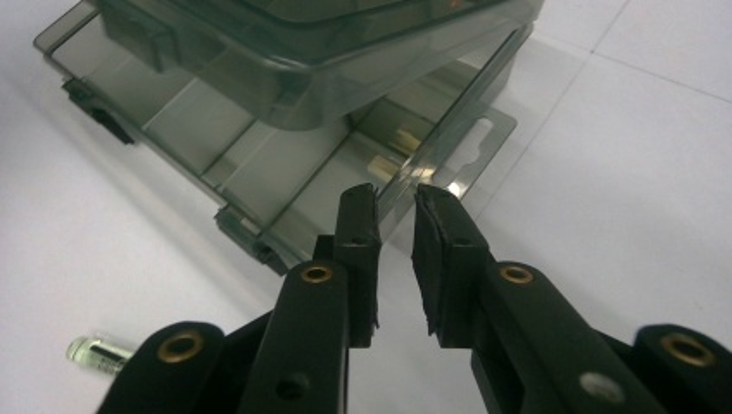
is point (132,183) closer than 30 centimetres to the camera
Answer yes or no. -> yes
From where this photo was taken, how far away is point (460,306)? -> ~7.8 centimetres
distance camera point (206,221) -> ~17.5 centimetres
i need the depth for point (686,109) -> ~16.2 centimetres
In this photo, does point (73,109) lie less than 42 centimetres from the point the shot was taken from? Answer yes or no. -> yes
